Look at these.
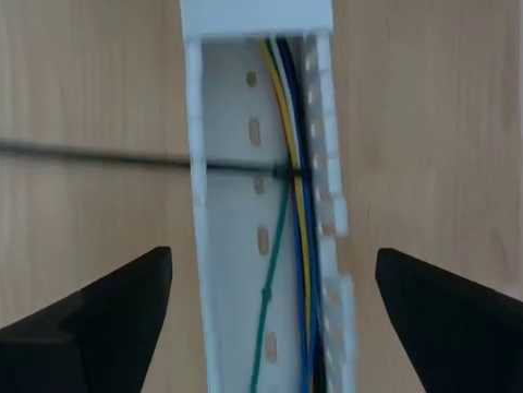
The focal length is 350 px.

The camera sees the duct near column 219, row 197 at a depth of 0.164 m.
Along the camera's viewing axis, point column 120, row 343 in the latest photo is 0.071 m out.
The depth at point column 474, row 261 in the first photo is 0.176 m.
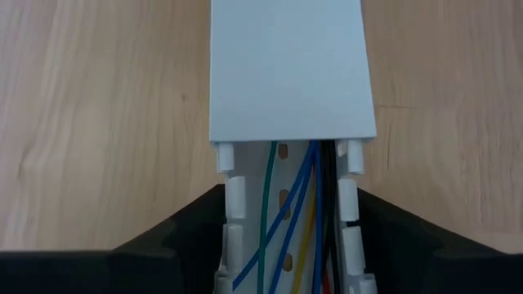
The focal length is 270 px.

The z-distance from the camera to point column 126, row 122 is 0.132 m.
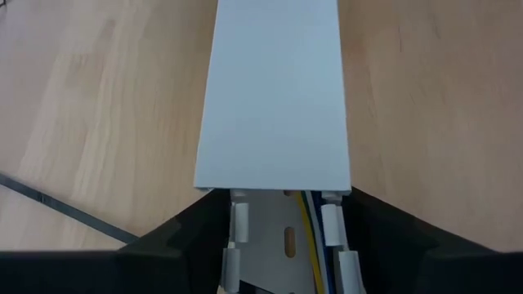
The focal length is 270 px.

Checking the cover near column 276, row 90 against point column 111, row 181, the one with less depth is the cover near column 276, row 90.
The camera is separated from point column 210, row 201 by 0.085 m.
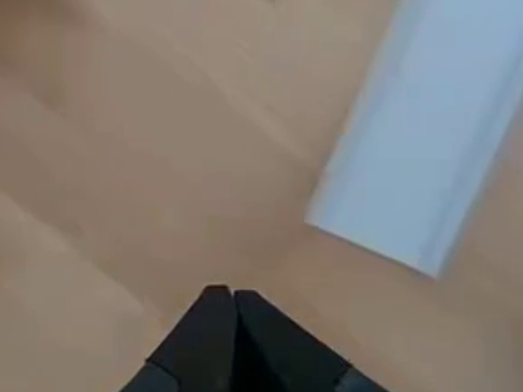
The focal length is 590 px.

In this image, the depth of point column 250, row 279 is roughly 0.244 m.
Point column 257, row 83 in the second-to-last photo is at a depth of 0.095 m.
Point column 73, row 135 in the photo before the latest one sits 0.161 m from the camera.
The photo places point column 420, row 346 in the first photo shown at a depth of 0.086 m.
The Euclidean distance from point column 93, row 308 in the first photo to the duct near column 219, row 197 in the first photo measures 0.102 m.
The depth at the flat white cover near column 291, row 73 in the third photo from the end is 0.080 m.
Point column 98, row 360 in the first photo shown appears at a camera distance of 0.062 m.
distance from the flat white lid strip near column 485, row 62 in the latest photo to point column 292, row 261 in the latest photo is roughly 0.102 m
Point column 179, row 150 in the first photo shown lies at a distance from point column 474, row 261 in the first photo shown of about 0.152 m.
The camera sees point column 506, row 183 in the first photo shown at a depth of 0.177 m.
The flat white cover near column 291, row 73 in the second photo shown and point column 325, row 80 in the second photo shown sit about 0.011 m from each other.
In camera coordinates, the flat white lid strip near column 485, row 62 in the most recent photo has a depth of 0.231 m.
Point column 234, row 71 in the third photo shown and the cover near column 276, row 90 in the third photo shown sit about 0.017 m from each other.
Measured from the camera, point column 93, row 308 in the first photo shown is 0.065 m away.
